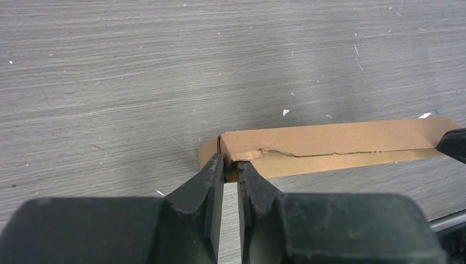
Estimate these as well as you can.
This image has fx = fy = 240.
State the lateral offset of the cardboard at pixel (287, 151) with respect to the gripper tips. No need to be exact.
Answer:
About 4 centimetres right.
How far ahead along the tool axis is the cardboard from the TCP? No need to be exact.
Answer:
Roughly 1 centimetre ahead of the tips.
